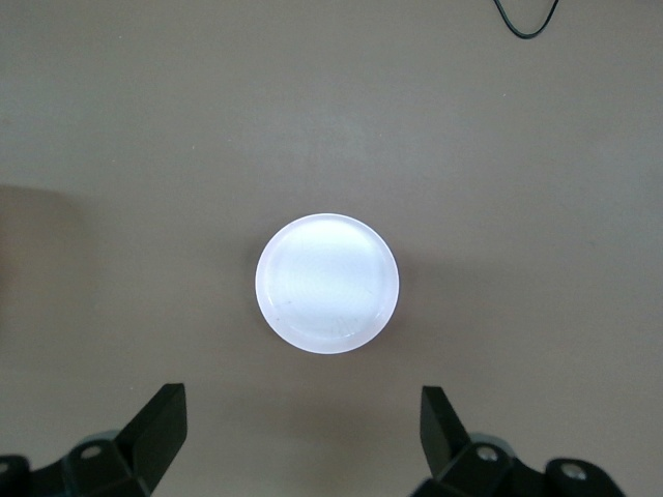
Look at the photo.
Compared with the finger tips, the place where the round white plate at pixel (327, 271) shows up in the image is higher.
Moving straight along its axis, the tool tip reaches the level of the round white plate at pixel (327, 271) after 36.4 centimetres.
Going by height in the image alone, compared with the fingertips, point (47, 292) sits higher.
